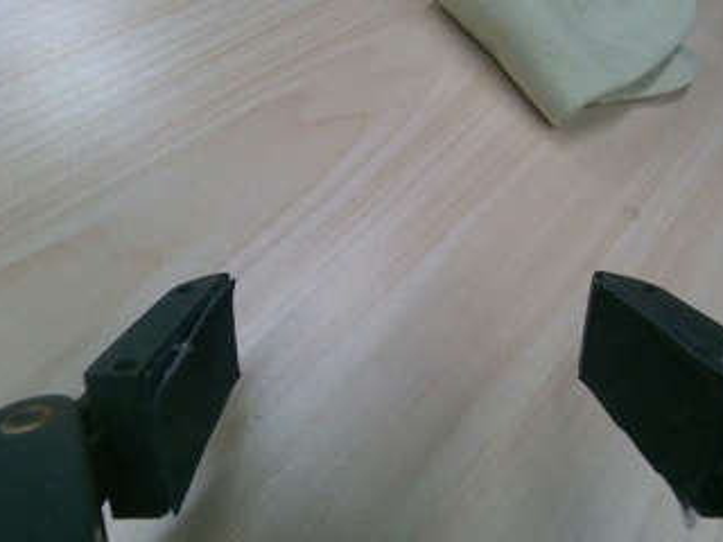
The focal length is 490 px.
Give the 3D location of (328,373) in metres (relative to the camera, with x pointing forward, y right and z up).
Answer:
(0.122, -0.008, -0.026)

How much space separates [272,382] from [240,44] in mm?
123

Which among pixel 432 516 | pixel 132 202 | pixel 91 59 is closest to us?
pixel 432 516

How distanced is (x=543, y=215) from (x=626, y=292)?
0.077 metres

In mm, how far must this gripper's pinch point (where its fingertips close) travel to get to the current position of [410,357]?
21

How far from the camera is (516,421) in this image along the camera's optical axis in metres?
0.124

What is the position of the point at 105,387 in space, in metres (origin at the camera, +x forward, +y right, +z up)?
(0.064, -0.033, -0.015)

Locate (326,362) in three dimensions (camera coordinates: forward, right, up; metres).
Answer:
(0.124, -0.009, -0.023)

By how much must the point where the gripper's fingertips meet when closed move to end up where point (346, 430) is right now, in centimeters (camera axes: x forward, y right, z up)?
(0.3, -1.3, -3.0)

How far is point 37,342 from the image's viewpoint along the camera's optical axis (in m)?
0.115

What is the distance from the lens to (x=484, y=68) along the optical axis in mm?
188

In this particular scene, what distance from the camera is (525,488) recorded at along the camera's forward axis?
0.382 feet

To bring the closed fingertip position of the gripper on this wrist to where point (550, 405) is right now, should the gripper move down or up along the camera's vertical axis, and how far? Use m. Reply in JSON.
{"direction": "down", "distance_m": 0.027}

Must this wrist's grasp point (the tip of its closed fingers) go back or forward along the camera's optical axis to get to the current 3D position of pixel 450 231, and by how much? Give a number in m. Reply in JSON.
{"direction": "forward", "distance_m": 0.035}

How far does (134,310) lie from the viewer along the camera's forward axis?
12.3cm

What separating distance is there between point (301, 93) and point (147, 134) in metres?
0.052

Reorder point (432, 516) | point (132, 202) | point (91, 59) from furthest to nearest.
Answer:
point (91, 59) > point (132, 202) > point (432, 516)

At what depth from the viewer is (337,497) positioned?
0.358 ft

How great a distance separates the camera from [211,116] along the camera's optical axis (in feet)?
0.513

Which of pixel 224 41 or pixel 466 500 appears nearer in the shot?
pixel 466 500

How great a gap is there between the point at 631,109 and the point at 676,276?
0.244ft

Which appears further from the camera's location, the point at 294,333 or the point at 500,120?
the point at 500,120

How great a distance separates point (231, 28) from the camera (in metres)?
0.177

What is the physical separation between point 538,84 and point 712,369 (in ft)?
0.424

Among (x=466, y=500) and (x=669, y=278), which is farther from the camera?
(x=669, y=278)

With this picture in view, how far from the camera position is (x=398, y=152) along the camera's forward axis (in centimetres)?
16.1
